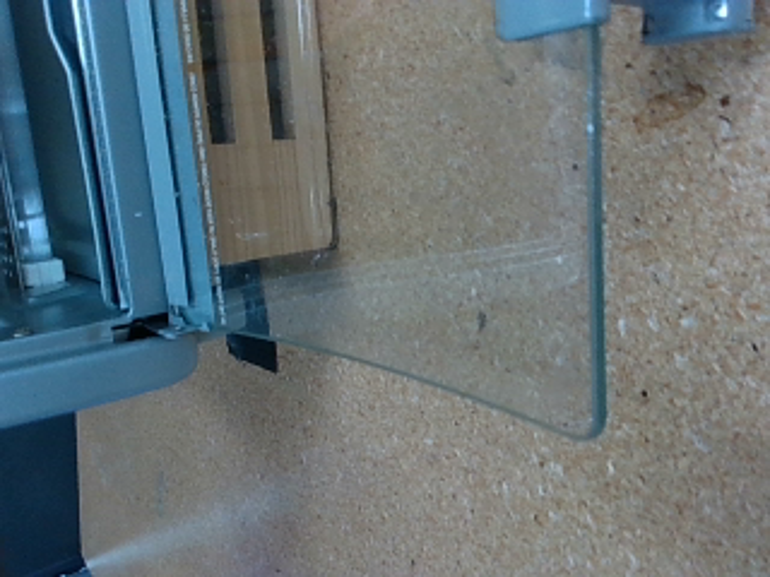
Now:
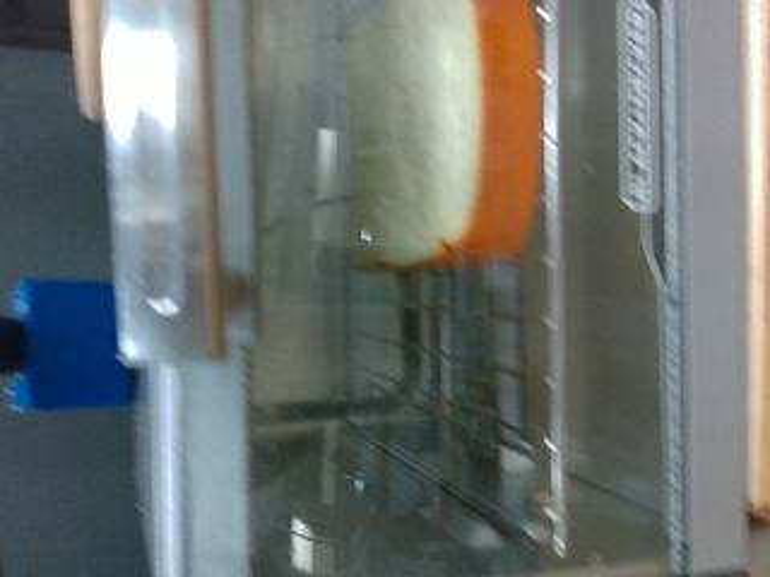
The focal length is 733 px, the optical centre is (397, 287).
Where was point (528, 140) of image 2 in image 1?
out of view
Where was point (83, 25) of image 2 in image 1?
out of view
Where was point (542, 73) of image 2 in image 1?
out of view
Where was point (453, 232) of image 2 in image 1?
out of view
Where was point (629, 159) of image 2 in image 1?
out of view
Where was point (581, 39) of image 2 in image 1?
out of view
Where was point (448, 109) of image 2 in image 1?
out of view
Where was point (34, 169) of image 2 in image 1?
out of view
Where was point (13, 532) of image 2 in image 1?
out of view
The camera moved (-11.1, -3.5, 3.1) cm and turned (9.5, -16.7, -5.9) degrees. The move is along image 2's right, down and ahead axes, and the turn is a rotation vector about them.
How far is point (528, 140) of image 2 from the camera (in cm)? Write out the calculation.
In image 1: out of view, so can't triangulate
Estimated depth ≈ 22.1 cm
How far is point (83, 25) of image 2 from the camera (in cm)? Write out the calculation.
In image 1: out of view, so can't triangulate
Estimated depth ≈ 28.4 cm
